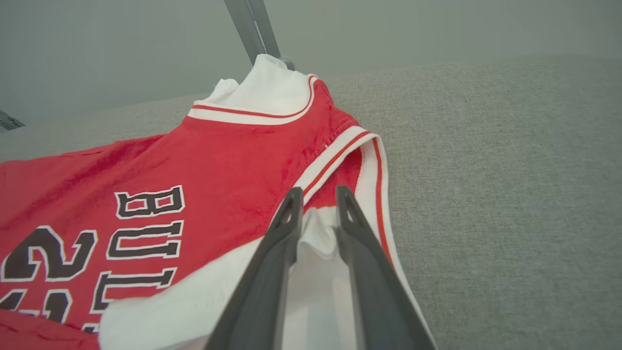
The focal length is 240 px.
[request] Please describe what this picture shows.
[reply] A gripper with two dark fingers is positioned at a red and white sports jersey, with white fabric beside it, lying on a grey textured surface.
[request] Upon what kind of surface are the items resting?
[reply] A grey, fabric-like surface
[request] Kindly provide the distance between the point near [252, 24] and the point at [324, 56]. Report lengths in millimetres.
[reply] Looks like 165 mm.
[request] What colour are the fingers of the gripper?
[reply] Dark grey
